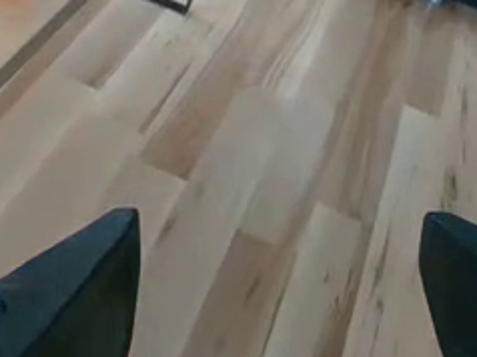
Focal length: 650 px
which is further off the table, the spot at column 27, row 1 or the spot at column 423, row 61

The spot at column 27, row 1.

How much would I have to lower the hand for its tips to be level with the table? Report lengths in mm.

Approx. 260 millimetres.

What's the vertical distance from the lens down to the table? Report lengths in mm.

Approx. 348 millimetres.

